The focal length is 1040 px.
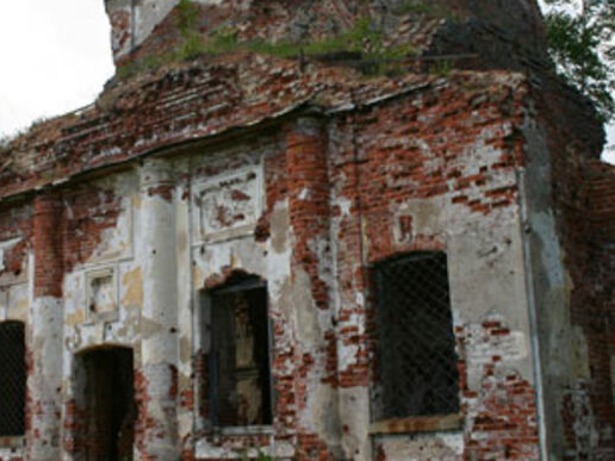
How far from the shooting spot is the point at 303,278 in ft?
34.8

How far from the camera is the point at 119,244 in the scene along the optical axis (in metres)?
12.7

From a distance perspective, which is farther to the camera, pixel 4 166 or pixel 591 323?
pixel 4 166

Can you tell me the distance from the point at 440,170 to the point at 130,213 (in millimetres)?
4294

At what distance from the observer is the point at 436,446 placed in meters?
9.77

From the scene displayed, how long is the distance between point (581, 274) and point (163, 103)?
5144 millimetres

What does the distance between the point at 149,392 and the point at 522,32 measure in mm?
7689

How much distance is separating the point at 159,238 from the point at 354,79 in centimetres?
299

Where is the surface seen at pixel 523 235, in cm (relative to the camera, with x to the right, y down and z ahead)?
(192, 3, 953)

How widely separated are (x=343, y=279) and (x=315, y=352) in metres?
0.78

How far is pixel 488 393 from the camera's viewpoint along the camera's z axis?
9557mm

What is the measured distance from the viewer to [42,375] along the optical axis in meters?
13.1

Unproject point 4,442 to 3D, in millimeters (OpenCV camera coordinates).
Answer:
(-3985, 2793, 13523)

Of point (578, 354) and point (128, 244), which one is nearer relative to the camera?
point (578, 354)

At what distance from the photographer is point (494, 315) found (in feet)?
31.6

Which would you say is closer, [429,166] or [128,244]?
[429,166]

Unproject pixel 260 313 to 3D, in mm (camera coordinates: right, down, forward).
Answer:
(-658, 1148, 14443)

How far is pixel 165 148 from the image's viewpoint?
39.4 ft

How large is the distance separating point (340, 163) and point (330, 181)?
21 cm

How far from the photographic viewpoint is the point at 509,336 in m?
9.52

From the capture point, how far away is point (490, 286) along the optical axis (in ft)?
31.7
